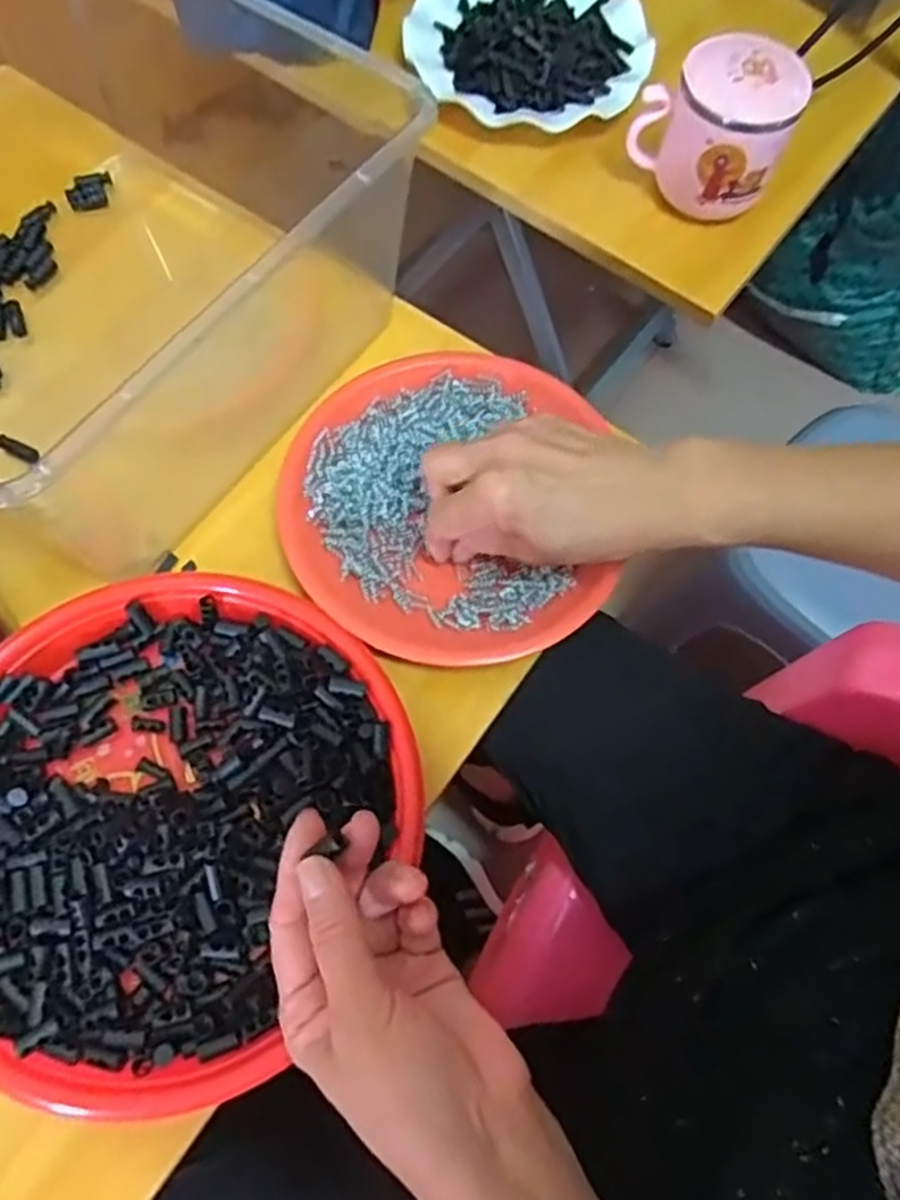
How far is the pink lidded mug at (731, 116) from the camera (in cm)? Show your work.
Opposite edges: (766, 35), (676, 212)
Real size: about 13.3 cm
Apparent size = sqrt((766 - 676)^2 + (212 - 35)^2) = 199 px
Focal length: about 780 px
Depth = focal length * real size / apparent size = 780 * 13.3 / 199 = 52.1 cm
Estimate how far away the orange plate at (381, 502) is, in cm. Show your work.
Opposite edges: (288, 565), (620, 565)
Real size: about 18.9 cm
Apparent size = 620 - 288 = 332 px
Depth = focal length * real size / apparent size = 780 * 18.9 / 332 = 44.4 cm
